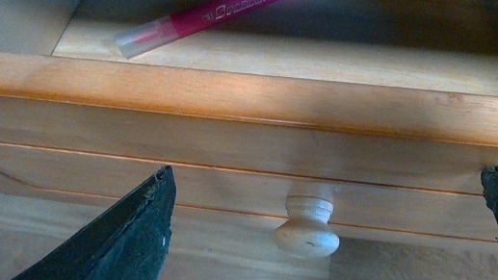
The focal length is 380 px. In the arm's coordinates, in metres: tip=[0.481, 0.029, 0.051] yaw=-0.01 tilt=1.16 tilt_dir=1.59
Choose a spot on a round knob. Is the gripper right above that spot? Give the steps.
Round knob: pixel (308, 224)
Going straight down, the gripper lands at: (323, 175)
Error right in the picture ≈ -0.005 m
Error up in the picture ≈ -0.002 m
Picture right, in the arm's axes = (cos(yaw), sin(yaw)) = (cos(-0.01), sin(-0.01)) = (1.000, -0.010)
Picture up, in the arm's axes = (-sin(yaw), cos(yaw)) = (0.010, 1.000)
Move = error right * picture right + error up * picture up = -0.005 * (1.000, -0.010) + (-0.002) * (0.010, 1.000) = (-0.005, -0.002) m
Goal = tip + move = (0.481, 0.029) + (-0.005, -0.002) = (0.476, 0.027) m
Length of the move = sqrt((-0.005)^2 + (-0.002)^2) = 0.005 m
Lined up (within 0.02 m)? 0.005 < 0.02, so yes
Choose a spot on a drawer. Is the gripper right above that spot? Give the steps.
Drawer: pixel (293, 105)
Going straight down, the gripper lands at: (323, 175)
Error right in the picture ≈ -0.007 m
Error up in the picture ≈ 0.009 m
Picture right, in the arm's axes = (cos(yaw), sin(yaw)) = (cos(-0.01), sin(-0.01)) = (1.000, -0.010)
Picture up, in the arm's axes = (-sin(yaw), cos(yaw)) = (0.010, 1.000)
Move = error right * picture right + error up * picture up = -0.007 * (1.000, -0.010) + 0.009 * (0.010, 1.000) = (-0.007, 0.009) m
Goal = tip + move = (0.481, 0.029) + (-0.007, 0.009) = (0.474, 0.038) m
Length of the move = sqrt((-0.007)^2 + 0.009^2) = 0.011 m
Lined up (within 0.02 m)? 0.011 < 0.02, so yes
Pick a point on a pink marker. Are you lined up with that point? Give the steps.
Pink marker: pixel (215, 12)
Going straight down, the gripper lands at: (323, 175)
Error right in the picture ≈ -0.060 m
Error up in the picture ≈ 0.133 m
Picture right, in the arm's axes = (cos(yaw), sin(yaw)) = (cos(-0.01), sin(-0.01)) = (1.000, -0.010)
Picture up, in the arm's axes = (-sin(yaw), cos(yaw)) = (0.010, 1.000)
Move = error right * picture right + error up * picture up = -0.060 * (1.000, -0.010) + 0.133 * (0.010, 1.000) = (-0.059, 0.134) m
Goal = tip + move = (0.481, 0.029) + (-0.059, 0.134) = (0.422, 0.163) m
Length of the move = sqrt((-0.059)^2 + 0.134^2) = 0.146 m
Lined up (within 0.02 m)? 0.146 >= 0.02, so no
